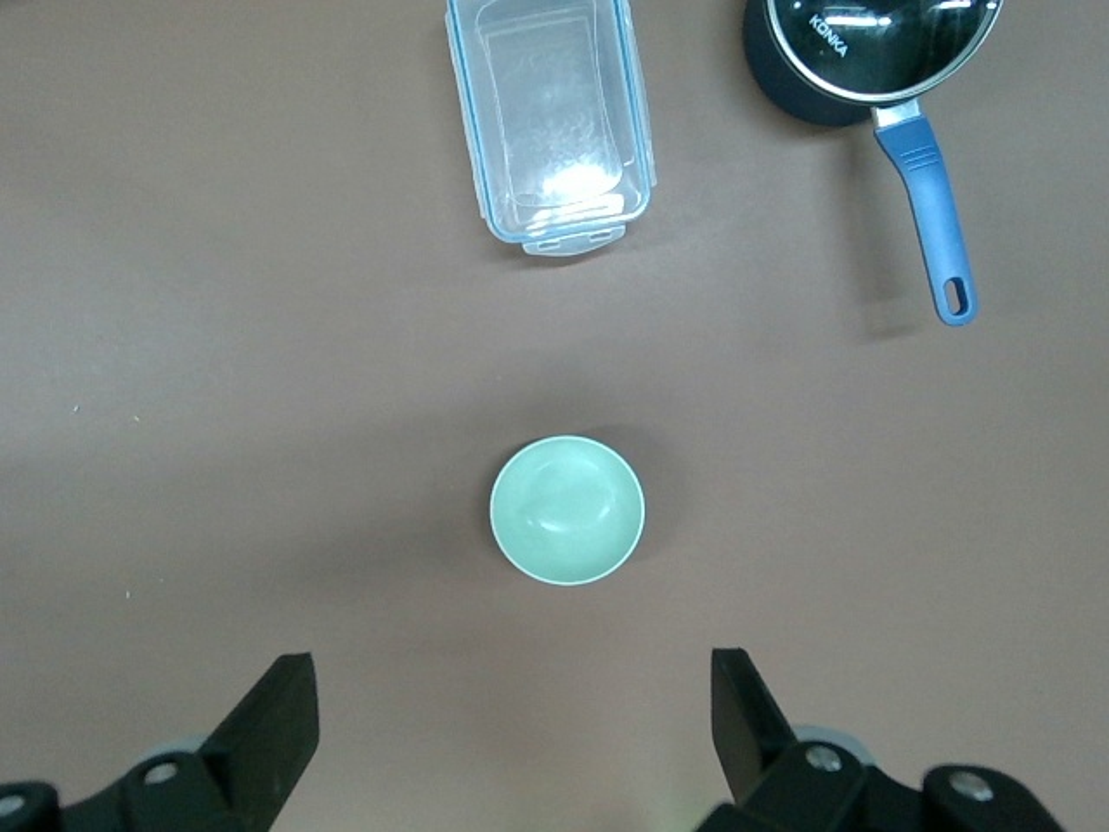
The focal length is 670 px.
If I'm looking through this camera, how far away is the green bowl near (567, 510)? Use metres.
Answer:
0.622 m
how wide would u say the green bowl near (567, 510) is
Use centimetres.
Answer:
13.5 cm
